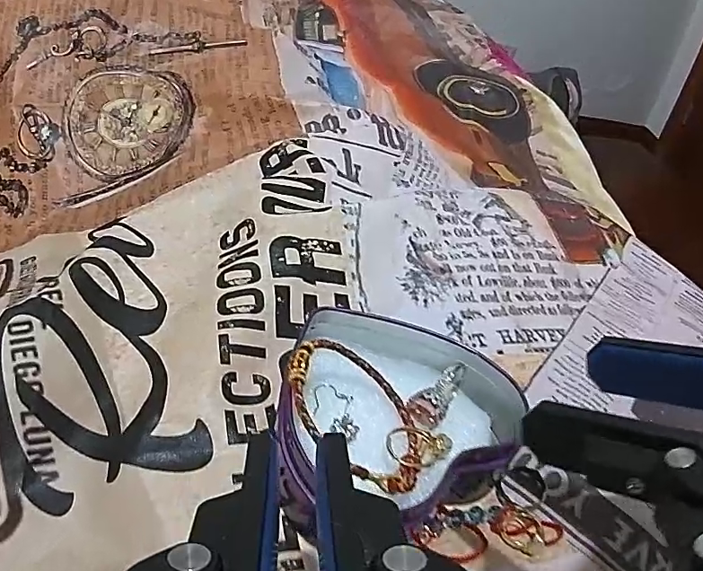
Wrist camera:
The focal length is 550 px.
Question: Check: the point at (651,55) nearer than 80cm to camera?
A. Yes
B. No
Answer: B.

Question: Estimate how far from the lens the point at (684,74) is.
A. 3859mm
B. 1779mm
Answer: B.

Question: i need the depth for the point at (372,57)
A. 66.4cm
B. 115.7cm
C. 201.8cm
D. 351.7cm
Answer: A.

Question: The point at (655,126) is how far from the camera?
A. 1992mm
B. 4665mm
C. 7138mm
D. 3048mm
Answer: A.

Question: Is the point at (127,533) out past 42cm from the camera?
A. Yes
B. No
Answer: B.

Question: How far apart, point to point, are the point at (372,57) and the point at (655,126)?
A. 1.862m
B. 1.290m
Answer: A.

